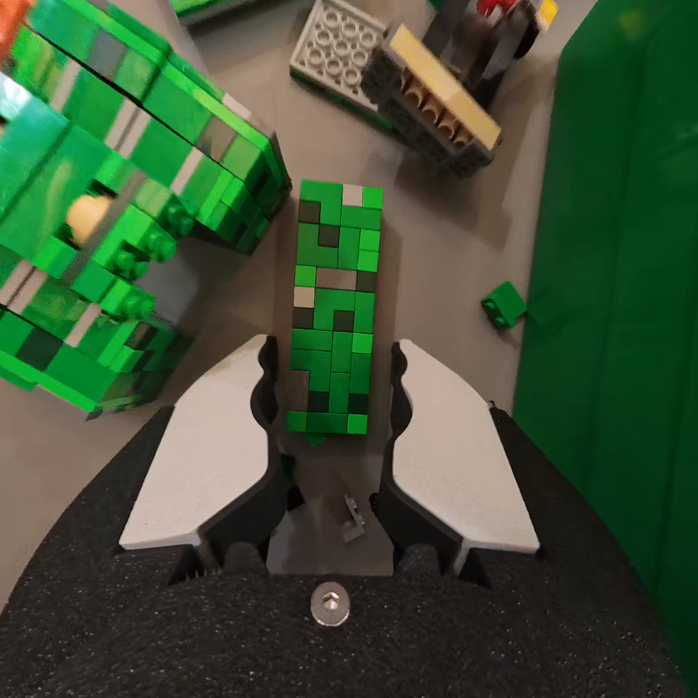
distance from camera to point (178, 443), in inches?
3 in or so.
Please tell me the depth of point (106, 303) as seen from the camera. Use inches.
The camera is 3 in from point (106, 303).
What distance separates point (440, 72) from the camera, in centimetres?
12 cm or so.
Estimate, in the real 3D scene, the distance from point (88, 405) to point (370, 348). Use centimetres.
The distance is about 9 cm.
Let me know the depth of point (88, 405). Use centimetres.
About 9 cm.
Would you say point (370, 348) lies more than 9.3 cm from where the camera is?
yes
